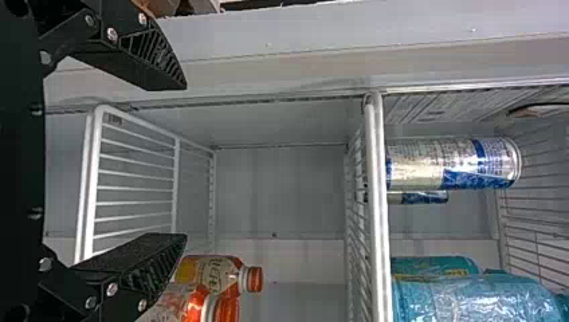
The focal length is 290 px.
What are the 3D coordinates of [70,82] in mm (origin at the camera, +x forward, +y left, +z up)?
(268, 202, 72)

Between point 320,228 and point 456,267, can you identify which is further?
point 320,228

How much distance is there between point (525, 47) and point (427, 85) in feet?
0.267

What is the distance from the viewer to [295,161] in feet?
2.014

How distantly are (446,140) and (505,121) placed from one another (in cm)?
21.5

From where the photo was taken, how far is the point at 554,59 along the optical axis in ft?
0.759

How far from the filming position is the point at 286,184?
0.613 meters

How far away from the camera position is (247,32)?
234 mm

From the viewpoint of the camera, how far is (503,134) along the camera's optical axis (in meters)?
0.494

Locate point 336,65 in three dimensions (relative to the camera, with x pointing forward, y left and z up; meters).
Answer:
(0.240, -0.039, 0.078)

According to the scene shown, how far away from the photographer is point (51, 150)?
65.7cm

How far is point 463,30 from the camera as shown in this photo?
207mm

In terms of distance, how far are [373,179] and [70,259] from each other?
0.679 meters

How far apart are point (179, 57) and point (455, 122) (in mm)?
436

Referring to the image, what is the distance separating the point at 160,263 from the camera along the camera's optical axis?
134 millimetres

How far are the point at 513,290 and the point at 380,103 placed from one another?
0.221m

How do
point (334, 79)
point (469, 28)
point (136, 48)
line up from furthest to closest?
point (334, 79) → point (469, 28) → point (136, 48)

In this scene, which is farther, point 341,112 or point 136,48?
point 341,112

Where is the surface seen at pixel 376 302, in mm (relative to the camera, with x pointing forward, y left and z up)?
(237, -71, -117)

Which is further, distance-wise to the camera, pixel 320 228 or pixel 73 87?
pixel 320 228

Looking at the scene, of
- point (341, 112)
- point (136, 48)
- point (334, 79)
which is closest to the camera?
point (136, 48)

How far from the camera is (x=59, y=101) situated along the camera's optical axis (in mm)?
311

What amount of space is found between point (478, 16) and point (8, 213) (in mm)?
271
